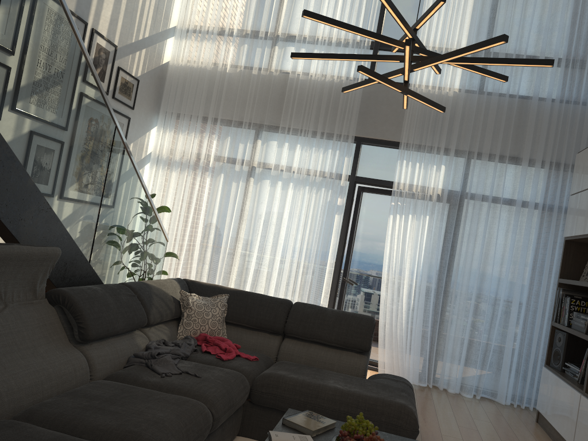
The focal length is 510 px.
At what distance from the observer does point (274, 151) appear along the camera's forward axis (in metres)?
5.78

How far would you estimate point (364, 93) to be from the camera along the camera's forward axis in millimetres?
5649

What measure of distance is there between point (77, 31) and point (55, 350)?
1682 millimetres

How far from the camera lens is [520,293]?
5.01 m

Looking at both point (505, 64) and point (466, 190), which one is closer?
point (505, 64)

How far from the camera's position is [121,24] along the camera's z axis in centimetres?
507

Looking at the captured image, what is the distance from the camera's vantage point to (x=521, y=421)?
453 cm

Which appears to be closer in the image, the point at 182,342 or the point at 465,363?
the point at 182,342

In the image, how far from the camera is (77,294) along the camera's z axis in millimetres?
2719

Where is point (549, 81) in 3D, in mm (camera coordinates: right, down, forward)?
(2552, -1392, 5092)

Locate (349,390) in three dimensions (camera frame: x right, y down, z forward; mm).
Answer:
(328, 1007, 3012)

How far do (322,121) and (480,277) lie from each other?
2.33m

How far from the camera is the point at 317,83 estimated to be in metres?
5.71

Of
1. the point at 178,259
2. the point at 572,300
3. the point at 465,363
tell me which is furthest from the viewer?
the point at 178,259

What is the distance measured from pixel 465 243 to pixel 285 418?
11.1ft

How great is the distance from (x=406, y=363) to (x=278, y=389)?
7.75ft

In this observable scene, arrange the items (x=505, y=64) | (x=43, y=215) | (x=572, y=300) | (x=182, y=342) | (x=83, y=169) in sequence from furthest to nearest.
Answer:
(x=572, y=300) > (x=182, y=342) > (x=83, y=169) > (x=43, y=215) > (x=505, y=64)

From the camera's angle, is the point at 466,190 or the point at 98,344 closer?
the point at 98,344

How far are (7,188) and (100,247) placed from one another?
98 centimetres

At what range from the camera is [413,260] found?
5.18m

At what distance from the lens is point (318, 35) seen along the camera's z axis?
578 cm

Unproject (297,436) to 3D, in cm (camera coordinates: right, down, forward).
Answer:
(2, 97, 229)

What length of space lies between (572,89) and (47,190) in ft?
15.9
